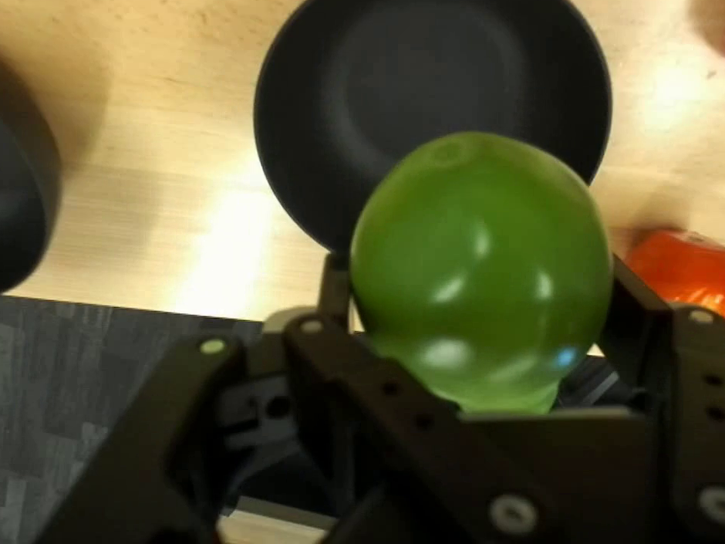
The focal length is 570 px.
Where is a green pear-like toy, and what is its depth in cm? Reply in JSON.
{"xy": [481, 251], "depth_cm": 12.2}
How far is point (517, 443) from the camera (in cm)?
8.8
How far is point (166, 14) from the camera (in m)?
0.31
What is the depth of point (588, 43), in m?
0.26
